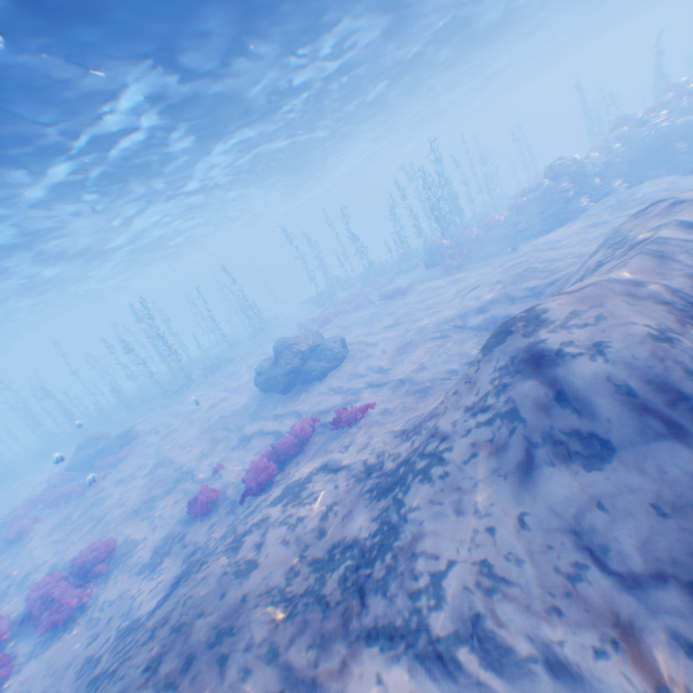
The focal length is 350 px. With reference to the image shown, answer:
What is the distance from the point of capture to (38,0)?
7.44 metres

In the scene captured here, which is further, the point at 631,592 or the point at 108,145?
the point at 108,145

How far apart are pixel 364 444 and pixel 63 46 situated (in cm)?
1247

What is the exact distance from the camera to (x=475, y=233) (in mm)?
23500

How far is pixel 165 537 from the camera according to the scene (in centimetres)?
1068

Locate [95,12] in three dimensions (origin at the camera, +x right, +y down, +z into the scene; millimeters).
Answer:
(-6025, -8029, 8328)

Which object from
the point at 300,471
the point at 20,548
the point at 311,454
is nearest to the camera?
the point at 300,471

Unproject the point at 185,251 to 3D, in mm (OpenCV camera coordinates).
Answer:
(-22725, -13390, 48969)

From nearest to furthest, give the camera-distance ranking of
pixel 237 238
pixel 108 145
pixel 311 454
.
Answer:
pixel 311 454, pixel 108 145, pixel 237 238

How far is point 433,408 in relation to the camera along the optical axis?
19.4ft

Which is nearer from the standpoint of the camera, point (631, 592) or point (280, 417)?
point (631, 592)

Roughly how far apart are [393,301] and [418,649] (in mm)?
20963

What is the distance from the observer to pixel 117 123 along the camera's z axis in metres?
12.9

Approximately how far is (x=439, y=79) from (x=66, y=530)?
38.3 m

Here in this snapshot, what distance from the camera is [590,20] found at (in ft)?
116

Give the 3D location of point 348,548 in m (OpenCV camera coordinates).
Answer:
(0.02, 2.88, 4.94)

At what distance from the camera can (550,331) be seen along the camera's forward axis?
475 centimetres

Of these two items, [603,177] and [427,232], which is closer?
[603,177]

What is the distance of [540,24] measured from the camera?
2792 cm

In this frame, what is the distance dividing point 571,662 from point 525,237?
22475mm

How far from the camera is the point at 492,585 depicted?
3512 mm

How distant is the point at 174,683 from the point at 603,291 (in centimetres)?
742

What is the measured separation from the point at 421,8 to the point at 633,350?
19596 millimetres
